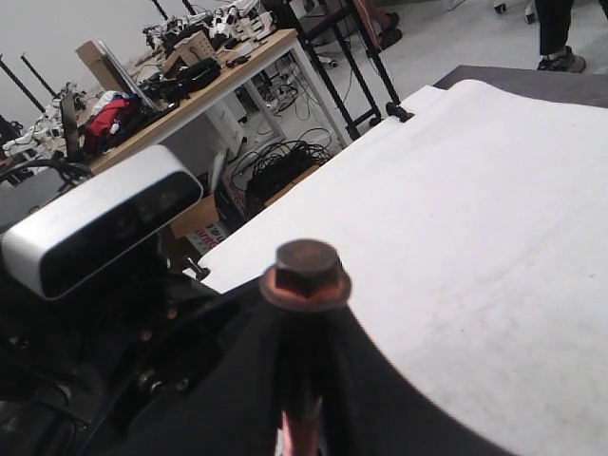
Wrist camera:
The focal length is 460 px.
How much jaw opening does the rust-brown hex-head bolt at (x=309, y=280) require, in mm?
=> 19
